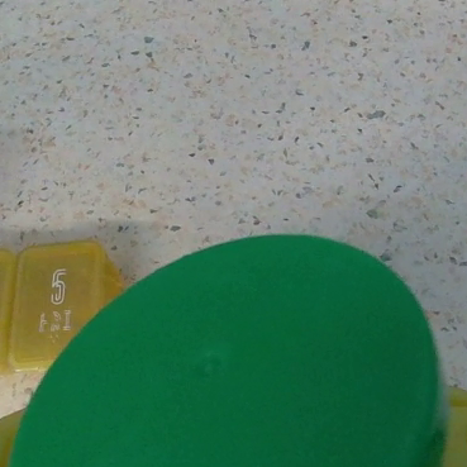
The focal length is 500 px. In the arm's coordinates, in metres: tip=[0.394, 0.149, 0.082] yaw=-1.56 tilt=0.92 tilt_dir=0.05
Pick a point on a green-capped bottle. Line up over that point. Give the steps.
Green-capped bottle: pixel (236, 385)
Where the gripper would land: (269, 409)
Error right in the picture ≈ -0.002 m
Error up in the picture ≈ -0.002 m
Picture right, in the arm's axes = (cos(yaw), sin(yaw)) = (cos(-1.56), sin(-1.56)) = (0.011, -1.000)
Picture up, in the arm's axes = (-sin(yaw), cos(yaw)) = (1.000, 0.011)
Move = error right × picture right + error up × picture up = -0.002 × (0.011, -1.000) + (-0.002) × (1.000, 0.011) = (-0.002, 0.002) m
New position = tip + move = (0.394, 0.149) + (-0.002, 0.002) = (0.392, 0.151) m
Length of the move = √((-0.002)² + 0.002²) = 0.003 m
Lined up already (within 0.02 m)? 0.003 < 0.02, so yes
